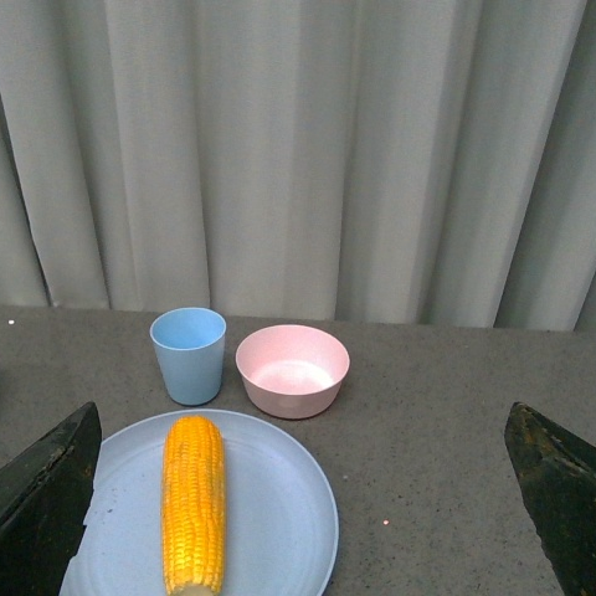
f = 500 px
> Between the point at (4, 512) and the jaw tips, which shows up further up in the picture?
the jaw tips
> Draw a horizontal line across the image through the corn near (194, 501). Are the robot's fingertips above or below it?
above
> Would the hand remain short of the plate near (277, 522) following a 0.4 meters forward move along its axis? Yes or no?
no
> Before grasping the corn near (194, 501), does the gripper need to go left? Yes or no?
yes
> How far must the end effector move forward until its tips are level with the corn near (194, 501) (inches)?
6.7
